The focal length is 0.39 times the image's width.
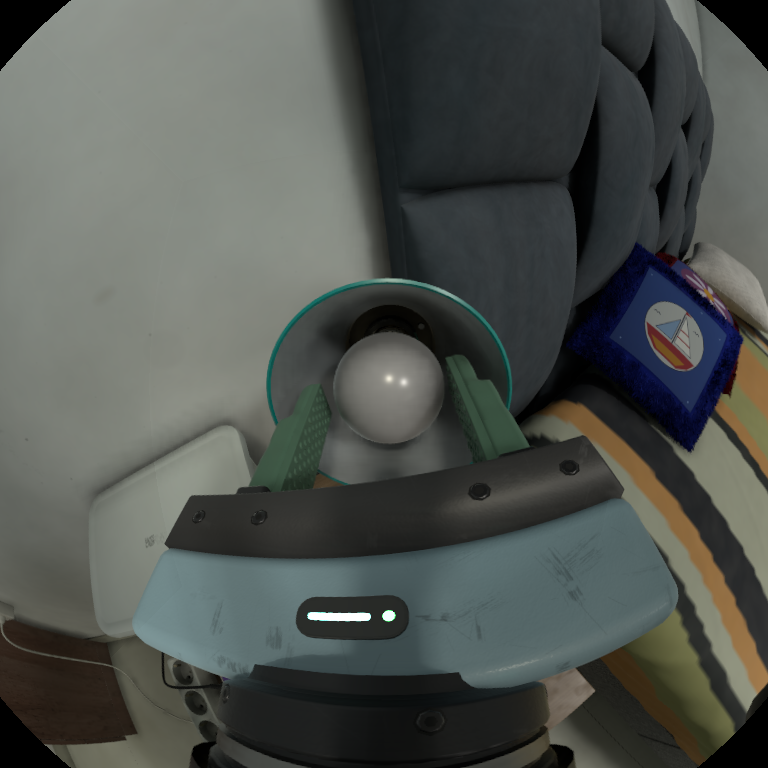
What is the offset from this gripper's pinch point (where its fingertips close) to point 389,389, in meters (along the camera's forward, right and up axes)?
(-0.032, 0.001, -0.001)

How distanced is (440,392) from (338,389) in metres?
0.046

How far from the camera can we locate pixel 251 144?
15.5 cm

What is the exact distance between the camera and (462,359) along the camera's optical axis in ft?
0.448

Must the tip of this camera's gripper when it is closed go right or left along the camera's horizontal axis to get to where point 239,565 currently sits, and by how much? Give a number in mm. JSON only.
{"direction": "left", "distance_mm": 31}

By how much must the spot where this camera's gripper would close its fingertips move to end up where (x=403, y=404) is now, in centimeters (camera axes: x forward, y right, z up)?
(-3.0, 0.7, -0.7)

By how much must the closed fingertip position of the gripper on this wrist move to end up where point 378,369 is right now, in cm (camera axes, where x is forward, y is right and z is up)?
(-3.0, -0.3, 0.7)

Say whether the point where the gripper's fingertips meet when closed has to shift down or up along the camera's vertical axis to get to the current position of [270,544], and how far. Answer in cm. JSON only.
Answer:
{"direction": "down", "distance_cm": 3.3}

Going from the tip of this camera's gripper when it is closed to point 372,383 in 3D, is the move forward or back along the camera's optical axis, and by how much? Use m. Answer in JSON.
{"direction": "back", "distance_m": 0.031}

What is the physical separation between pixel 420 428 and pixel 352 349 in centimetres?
4.8

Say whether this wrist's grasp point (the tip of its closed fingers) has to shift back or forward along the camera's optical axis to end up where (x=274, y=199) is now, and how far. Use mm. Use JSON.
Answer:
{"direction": "forward", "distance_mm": 41}

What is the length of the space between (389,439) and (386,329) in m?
0.084

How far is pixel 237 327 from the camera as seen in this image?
247 millimetres

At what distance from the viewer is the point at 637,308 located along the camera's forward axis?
35.8 cm

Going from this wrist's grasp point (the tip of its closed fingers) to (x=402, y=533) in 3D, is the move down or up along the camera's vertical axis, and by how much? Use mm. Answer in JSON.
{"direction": "down", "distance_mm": 27}

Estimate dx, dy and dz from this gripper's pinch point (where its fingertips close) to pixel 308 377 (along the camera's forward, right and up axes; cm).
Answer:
(1.1, -4.3, 0.5)

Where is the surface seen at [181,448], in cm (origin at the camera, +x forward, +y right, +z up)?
(27.4, -22.5, -7.2)

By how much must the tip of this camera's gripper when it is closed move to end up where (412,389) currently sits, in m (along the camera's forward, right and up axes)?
(-0.030, 0.011, -0.001)

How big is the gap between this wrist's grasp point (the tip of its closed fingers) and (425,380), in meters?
0.032

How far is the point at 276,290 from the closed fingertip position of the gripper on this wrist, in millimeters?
159
